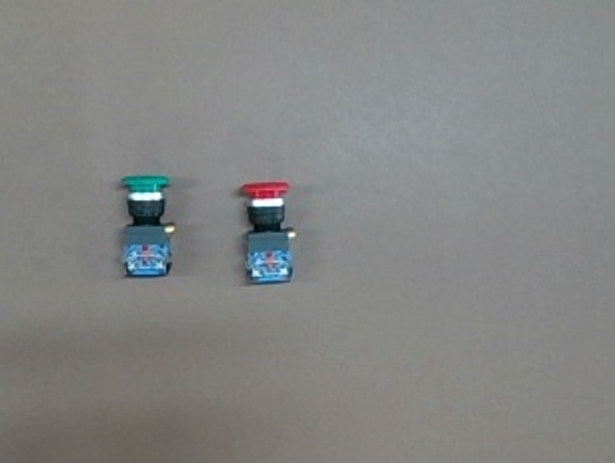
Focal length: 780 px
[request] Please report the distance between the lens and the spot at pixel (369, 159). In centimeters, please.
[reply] 63.6 centimeters.
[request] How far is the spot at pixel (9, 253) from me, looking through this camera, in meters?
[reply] 0.621 meters.
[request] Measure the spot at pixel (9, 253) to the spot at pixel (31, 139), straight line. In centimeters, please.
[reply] 9.5 centimeters.
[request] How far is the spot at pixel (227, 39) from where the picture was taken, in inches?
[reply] 24.6 inches.
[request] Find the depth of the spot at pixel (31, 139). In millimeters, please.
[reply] 618 millimeters.
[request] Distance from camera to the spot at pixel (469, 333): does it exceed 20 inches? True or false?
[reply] True.
